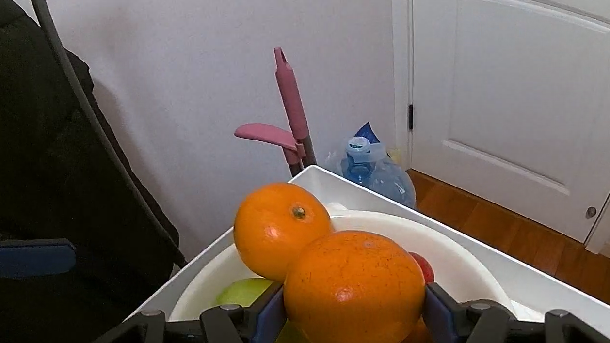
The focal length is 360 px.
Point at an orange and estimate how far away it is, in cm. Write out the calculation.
Pixel: (278, 219)
Endpoints: (243, 260), (309, 193)
Apparent size = sqrt((309 - 243)^2 + (260 - 193)^2) = 94 px
Physical size: about 5.3 cm
Depth = focal length * physical size / apparent size = 360 * 5.3 / 94 = 20.3 cm
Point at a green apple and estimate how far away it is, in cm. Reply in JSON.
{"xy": [243, 291], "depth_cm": 17.6}
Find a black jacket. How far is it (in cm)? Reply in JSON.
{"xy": [46, 182], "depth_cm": 33.8}
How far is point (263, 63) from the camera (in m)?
0.77
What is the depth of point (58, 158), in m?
0.35
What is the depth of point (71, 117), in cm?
36.7
